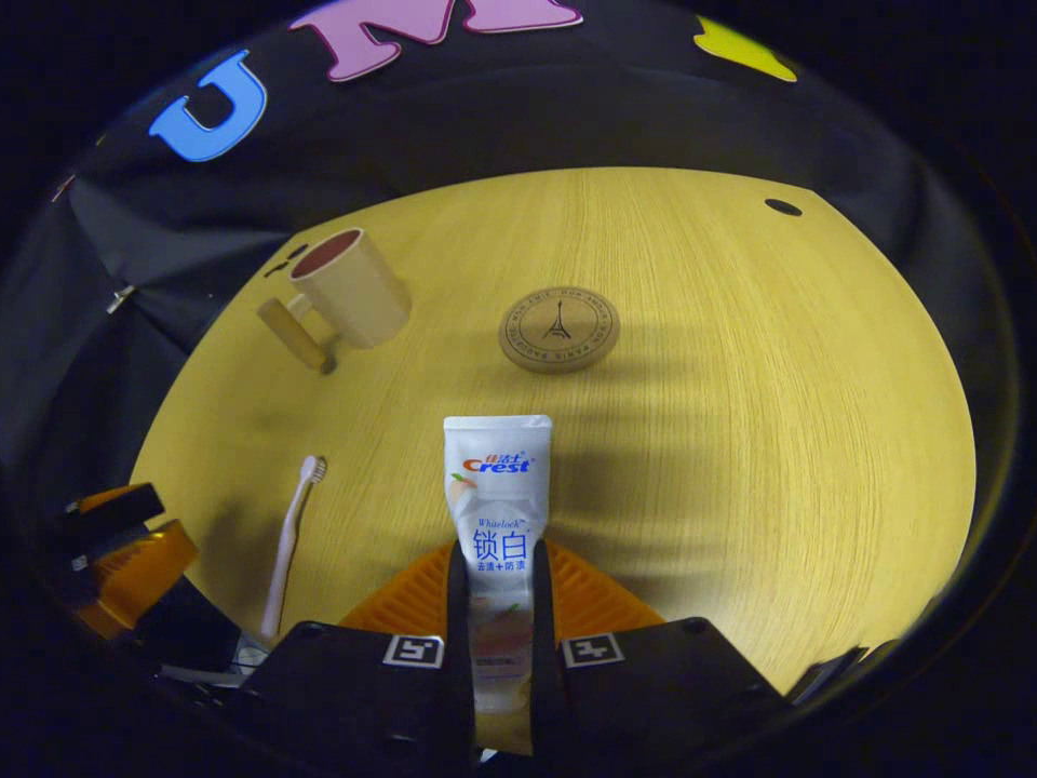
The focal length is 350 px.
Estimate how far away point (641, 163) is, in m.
0.397
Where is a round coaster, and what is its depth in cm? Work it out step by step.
Pixel: (560, 331)
Edge pixels: (500, 330), (619, 330)
Size in pixels = 619 - 500 = 119 px
Actual size ≈ 9.7 cm
Depth = focal length × actual size / size in pixels = 350 × 9.7 / 119 = 28.5 cm
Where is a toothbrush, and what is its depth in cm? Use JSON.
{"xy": [314, 466], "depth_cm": 24.6}
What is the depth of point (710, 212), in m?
0.302
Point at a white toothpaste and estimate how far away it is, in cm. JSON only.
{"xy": [497, 444], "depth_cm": 13.9}
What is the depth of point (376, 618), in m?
0.080
